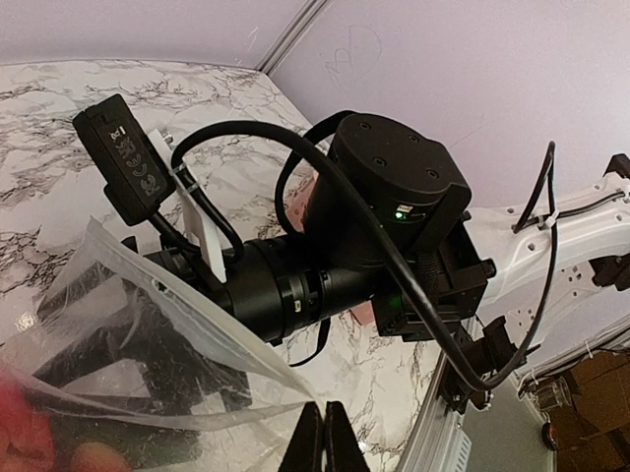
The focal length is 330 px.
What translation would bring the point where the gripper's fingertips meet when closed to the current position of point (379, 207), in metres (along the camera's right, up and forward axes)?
(0.023, 0.067, 0.041)

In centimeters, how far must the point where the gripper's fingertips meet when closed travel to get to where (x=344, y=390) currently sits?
28.4

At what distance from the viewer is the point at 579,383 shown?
1.569 m

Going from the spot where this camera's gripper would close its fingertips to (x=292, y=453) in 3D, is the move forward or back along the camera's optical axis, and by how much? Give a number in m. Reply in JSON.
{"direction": "back", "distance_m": 0.028}

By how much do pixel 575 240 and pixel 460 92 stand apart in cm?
50.2

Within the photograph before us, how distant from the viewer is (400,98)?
647mm

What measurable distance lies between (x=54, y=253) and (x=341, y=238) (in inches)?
9.88

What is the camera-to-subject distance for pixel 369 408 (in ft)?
1.173

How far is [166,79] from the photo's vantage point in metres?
0.464

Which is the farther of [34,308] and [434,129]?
[434,129]

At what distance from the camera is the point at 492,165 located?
1.974 feet

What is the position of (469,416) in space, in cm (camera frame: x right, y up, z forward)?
(24.9, -29.3, 46.9)

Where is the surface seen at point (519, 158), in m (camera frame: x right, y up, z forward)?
(0.396, 0.167, 0.571)

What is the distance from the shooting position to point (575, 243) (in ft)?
0.640

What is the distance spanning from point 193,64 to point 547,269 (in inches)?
25.35

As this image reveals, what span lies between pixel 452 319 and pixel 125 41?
0.596m

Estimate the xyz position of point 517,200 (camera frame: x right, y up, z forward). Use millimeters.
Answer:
(401, 87, 596)

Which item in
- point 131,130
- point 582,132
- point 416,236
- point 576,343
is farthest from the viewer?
point 576,343

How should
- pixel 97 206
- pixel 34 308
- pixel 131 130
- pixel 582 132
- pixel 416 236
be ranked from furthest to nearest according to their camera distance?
pixel 582 132, pixel 97 206, pixel 34 308, pixel 416 236, pixel 131 130

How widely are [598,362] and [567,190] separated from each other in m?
1.776

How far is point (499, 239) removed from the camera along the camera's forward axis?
205mm

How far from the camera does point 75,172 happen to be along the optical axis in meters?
0.276

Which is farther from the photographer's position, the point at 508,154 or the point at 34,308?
the point at 508,154

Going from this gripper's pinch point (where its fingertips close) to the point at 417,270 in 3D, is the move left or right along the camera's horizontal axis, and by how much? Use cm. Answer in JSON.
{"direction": "right", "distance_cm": 5.2}

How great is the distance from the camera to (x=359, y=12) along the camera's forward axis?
2.024 feet

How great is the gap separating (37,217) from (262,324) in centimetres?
24.6
